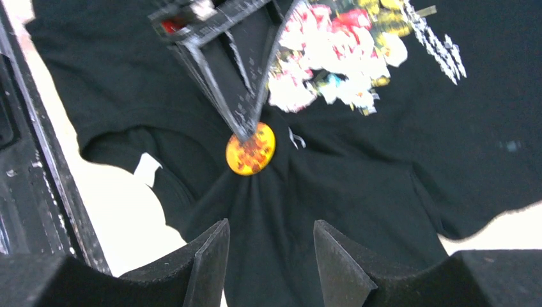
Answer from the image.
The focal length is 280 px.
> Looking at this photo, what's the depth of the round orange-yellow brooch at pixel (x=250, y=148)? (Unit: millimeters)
220
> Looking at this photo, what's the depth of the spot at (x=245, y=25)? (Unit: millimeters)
169
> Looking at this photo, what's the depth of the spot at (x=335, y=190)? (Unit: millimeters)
263
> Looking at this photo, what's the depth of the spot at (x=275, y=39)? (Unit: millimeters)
183
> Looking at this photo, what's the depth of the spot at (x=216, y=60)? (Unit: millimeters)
168
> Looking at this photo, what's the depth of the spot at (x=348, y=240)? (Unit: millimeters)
106
